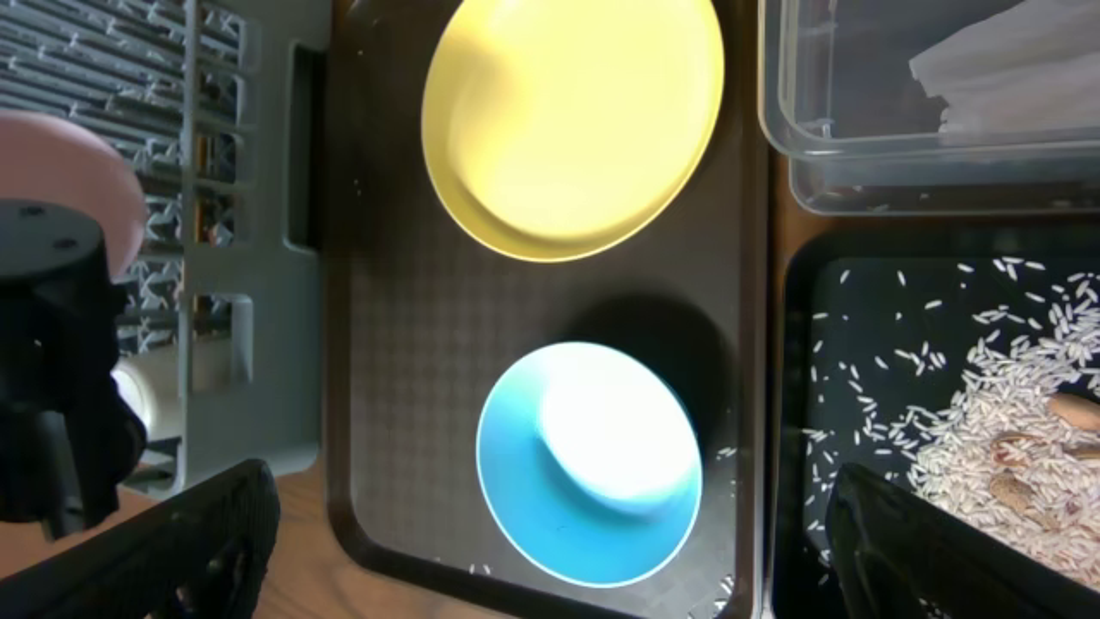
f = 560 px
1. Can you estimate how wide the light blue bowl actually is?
About 0.114 m.
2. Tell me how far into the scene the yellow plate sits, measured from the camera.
About 0.326 m.
